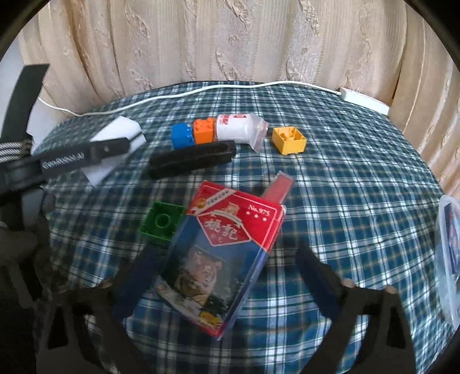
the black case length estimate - 4.0 in
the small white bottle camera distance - 7.4 in
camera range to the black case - 7.2 in
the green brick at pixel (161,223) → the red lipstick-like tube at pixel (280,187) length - 4.1 in
